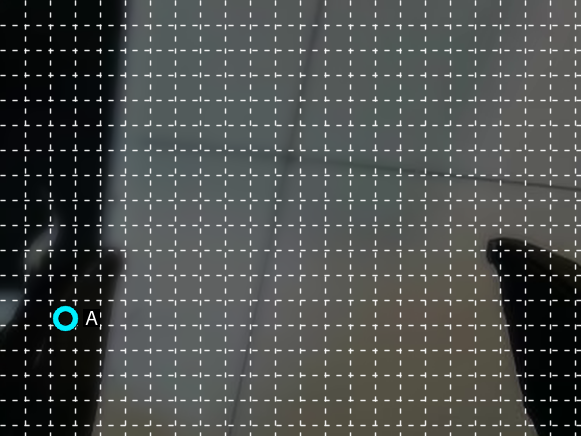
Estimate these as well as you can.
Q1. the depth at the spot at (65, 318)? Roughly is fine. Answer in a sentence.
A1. I'd say 3 inches.

